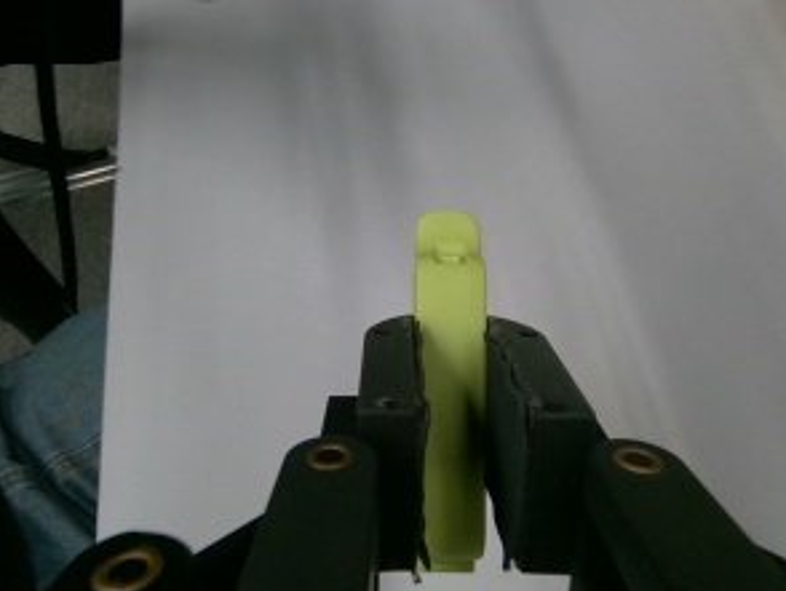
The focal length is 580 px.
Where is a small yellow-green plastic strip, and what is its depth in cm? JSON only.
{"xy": [450, 303], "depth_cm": 8.9}
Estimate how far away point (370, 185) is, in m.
0.252
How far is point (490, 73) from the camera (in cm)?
26.7
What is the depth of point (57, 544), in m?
0.285
